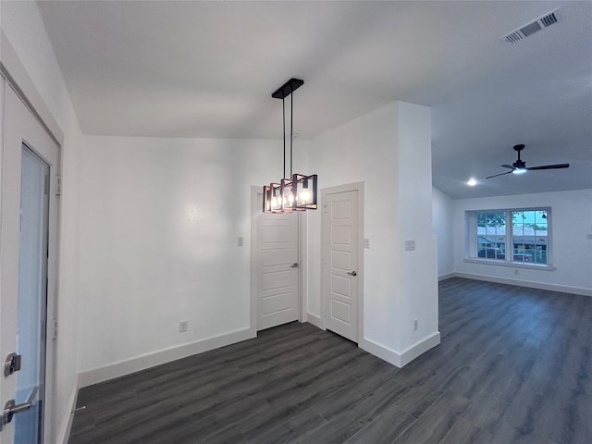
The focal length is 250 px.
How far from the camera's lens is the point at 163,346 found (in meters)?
3.05

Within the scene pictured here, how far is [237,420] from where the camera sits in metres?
2.15

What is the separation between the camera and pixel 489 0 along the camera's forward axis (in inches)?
59.4

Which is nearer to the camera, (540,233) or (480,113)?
(480,113)

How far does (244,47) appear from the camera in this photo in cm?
171

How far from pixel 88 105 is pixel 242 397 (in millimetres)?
2994

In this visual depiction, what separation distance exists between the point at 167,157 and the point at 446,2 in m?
3.00

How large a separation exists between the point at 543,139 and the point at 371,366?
13.9 feet

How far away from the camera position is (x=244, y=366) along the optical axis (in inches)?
116

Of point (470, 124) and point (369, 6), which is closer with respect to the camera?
point (369, 6)

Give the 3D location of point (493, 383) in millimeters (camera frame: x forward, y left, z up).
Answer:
(2623, -2055, -1680)

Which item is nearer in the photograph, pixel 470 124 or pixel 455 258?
pixel 470 124

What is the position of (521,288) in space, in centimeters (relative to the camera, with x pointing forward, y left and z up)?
(663, -592, -174)

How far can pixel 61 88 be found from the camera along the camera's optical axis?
5.78 ft

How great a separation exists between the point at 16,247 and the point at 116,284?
2.01 meters

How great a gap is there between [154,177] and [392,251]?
299cm

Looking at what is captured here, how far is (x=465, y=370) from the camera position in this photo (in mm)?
2855

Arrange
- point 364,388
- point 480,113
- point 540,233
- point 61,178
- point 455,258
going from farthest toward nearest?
point 455,258, point 540,233, point 480,113, point 364,388, point 61,178

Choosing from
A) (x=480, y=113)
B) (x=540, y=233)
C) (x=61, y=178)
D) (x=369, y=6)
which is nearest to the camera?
(x=369, y=6)

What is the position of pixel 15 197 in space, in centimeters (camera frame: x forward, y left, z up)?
(105, 117, 10)

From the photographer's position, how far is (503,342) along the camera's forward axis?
3535mm

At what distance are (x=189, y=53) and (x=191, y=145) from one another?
169cm

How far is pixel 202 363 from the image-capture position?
9.96 feet
